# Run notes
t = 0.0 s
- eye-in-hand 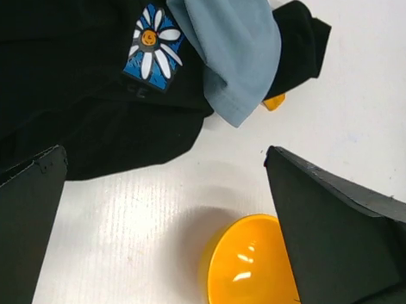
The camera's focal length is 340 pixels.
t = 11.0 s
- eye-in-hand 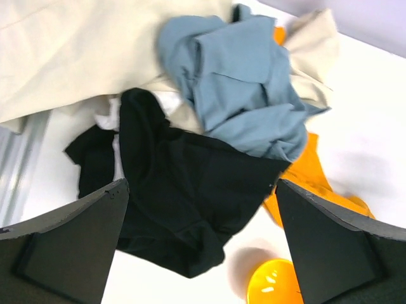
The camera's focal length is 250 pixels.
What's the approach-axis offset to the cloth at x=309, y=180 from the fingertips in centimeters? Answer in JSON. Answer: {"answer_cm": 20.0}
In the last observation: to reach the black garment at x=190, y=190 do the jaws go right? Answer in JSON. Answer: {"answer": false}
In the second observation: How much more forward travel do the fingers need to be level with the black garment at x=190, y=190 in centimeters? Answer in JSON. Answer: {"answer_cm": 9.6}
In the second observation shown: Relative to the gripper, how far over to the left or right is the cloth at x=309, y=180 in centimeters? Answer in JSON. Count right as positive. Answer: {"right_cm": 21.4}
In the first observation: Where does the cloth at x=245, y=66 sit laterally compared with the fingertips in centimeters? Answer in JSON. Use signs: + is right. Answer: {"right_cm": 7.4}
